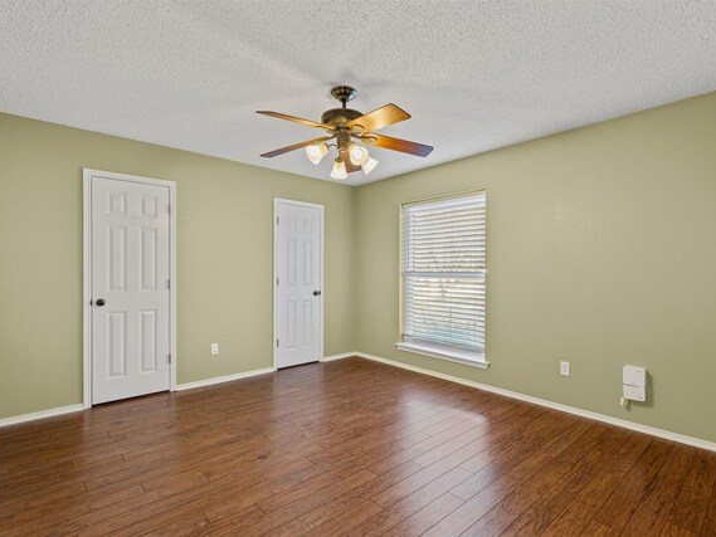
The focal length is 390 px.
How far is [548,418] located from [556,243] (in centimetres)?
153

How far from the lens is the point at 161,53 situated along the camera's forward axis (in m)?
2.31

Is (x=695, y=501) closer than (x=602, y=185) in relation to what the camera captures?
Yes

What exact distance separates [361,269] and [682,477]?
4059 mm

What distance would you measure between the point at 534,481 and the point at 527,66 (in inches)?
98.2

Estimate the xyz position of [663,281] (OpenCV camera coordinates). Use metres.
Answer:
(2.29, 0.09, 2.87)

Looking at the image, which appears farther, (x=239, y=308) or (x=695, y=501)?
(x=239, y=308)

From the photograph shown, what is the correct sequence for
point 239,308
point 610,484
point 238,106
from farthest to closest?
1. point 239,308
2. point 238,106
3. point 610,484

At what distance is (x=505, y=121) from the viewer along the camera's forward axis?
10.6 feet

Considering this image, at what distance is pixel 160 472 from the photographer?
2.49m

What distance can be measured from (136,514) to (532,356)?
326cm

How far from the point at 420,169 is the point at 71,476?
4.21 metres

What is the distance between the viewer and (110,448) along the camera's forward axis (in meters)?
2.83

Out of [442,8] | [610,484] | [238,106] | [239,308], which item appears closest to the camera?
[442,8]

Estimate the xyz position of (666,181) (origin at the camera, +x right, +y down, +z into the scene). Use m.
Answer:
(2.29, -0.65, 2.86)

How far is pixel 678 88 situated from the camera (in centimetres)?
261

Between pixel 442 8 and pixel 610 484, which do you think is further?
pixel 610 484

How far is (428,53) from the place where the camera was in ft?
7.35

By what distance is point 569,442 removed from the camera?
2820 millimetres

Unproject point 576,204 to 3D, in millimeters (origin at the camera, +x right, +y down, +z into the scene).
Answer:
(1910, -559, 3378)

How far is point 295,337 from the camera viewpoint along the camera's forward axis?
16.8 feet

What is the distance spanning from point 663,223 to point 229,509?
136 inches

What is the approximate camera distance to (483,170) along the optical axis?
4.11 metres
